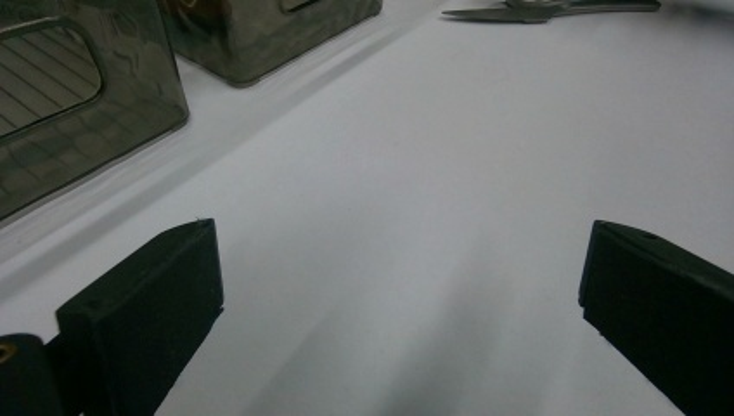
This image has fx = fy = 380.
(1) Note to self: check how much farther the spot at pixel <513, 40> is from the camera than the spot at pixel <362, 210>. Give it in metres.
Solution: 0.119
(2) Note to self: check how much farther the spot at pixel <281, 23> is from the camera than the spot at pixel <90, 30>. Give it in metres.
Solution: 0.075
(3) Note to self: check how much farther the spot at pixel <653, 160> is from the camera than the spot at pixel <625, 255>. Give it in metres.
Solution: 0.141
(4) what is distance between the spot at pixel <513, 40> and the spot at pixel <653, 160>
Give it in metres.
Solution: 0.136
(5) So how far away from us is the spot at pixel <203, 179> in this picture? Give it in metres.
Solution: 0.171
(6) I'm wondering how far the spot at pixel <362, 210> is from the spot at pixel <625, 255>. Give it in metres.
Solution: 0.109
